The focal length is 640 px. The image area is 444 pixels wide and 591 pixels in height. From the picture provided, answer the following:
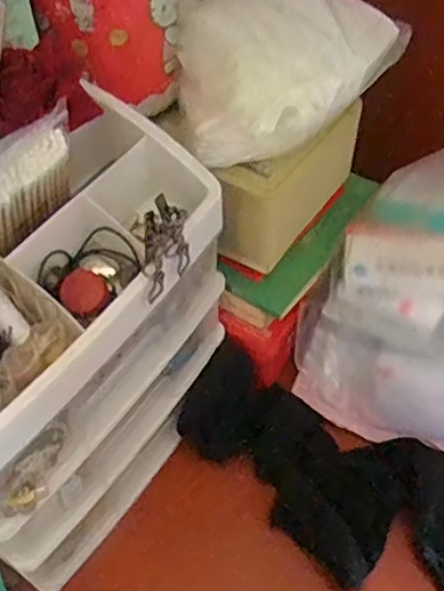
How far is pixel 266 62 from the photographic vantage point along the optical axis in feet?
1.364

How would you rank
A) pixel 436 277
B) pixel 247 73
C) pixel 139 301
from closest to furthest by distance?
pixel 139 301 < pixel 247 73 < pixel 436 277

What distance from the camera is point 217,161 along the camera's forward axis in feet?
1.433

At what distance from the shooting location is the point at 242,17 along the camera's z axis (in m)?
0.430

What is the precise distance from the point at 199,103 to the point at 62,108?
0.114 meters

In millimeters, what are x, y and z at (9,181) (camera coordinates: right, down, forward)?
(-114, -61, 343)

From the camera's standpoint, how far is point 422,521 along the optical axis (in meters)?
0.494

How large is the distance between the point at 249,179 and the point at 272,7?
11.6cm

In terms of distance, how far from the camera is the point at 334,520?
50.1 cm

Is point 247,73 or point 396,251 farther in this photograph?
point 396,251

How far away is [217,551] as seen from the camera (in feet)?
1.662

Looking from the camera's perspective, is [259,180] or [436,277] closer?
[259,180]

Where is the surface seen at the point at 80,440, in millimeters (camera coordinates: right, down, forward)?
(-86, 89, 388)

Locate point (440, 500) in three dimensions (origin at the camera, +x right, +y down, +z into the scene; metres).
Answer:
(0.169, 0.159, 0.499)

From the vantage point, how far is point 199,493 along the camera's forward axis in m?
0.524

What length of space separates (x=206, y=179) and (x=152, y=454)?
0.234 m

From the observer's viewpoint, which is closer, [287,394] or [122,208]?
[122,208]

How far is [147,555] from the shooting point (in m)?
0.508

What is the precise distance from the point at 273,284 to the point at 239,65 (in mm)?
176

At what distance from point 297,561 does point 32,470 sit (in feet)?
0.794

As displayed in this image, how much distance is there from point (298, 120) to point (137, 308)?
0.554ft

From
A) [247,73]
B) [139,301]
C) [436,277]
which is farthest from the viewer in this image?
[436,277]

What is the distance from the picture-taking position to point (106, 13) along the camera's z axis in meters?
0.403
